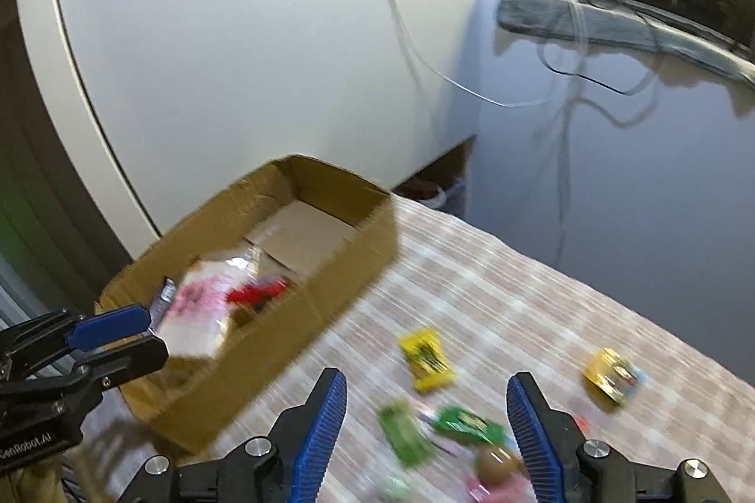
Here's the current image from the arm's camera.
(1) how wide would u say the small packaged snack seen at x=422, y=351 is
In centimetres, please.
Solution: 2.5
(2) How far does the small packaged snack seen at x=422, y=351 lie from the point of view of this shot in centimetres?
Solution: 25.1
